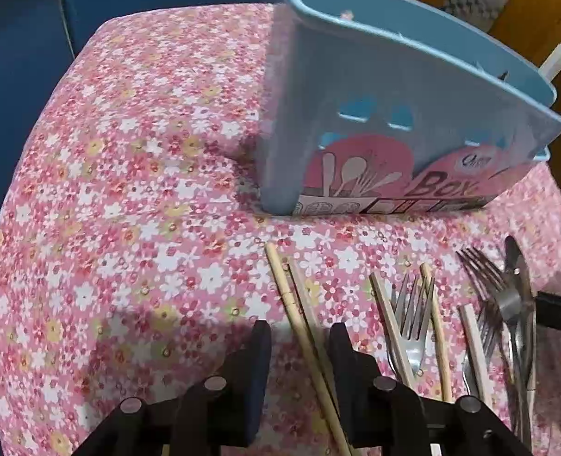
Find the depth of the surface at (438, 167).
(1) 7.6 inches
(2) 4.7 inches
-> (2)
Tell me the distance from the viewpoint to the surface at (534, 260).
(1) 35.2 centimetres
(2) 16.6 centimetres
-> (2)
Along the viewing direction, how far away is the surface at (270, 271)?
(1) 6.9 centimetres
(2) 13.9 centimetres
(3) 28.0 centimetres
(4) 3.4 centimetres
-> (2)
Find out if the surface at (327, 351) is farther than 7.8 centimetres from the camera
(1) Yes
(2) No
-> (1)
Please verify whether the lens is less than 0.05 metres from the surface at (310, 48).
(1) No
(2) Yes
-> (1)
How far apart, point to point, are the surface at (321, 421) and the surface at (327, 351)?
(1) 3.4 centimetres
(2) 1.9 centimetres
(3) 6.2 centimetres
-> (1)
